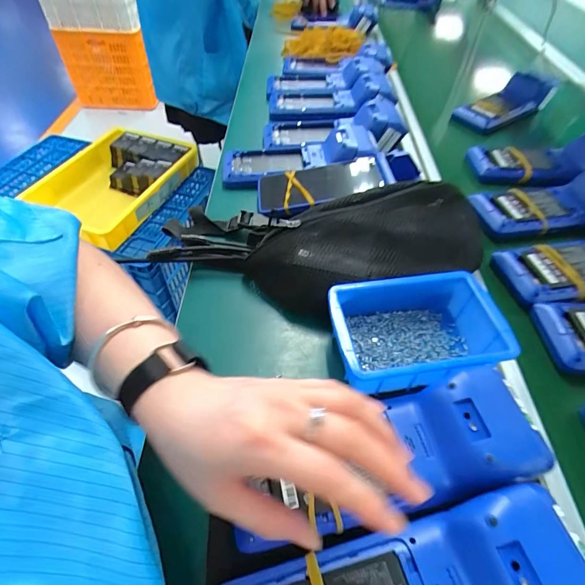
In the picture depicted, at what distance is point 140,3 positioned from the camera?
91.3cm

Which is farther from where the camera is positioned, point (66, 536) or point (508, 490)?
point (508, 490)

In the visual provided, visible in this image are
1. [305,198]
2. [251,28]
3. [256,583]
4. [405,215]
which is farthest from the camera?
[251,28]

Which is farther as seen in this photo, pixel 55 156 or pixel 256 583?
pixel 55 156

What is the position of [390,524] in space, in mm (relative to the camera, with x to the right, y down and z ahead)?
(48, 113, 183)

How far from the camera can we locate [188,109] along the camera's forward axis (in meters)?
1.05

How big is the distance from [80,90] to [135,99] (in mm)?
267

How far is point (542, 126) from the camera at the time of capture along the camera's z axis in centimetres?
78.8

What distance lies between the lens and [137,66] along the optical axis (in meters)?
1.61

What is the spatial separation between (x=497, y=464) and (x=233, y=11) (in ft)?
3.12

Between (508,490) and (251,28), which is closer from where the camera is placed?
(508,490)

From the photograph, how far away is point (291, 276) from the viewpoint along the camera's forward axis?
0.39 m

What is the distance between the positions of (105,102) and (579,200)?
76.28 inches

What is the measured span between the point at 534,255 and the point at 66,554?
0.50m

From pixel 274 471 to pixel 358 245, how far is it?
0.26 m

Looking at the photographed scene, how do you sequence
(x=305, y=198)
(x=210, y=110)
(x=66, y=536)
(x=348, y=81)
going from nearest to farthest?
(x=66, y=536) → (x=305, y=198) → (x=348, y=81) → (x=210, y=110)

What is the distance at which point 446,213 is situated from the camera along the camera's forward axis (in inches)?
16.29

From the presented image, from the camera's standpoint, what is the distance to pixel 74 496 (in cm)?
17.7

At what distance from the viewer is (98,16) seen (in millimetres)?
1557

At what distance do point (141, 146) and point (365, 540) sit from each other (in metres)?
1.07

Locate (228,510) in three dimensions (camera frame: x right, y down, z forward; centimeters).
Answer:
(-3.3, 11.4, 19.6)

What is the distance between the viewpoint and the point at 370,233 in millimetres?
398

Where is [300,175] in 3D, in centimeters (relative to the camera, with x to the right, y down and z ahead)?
(1.1, -15.6, 50.1)
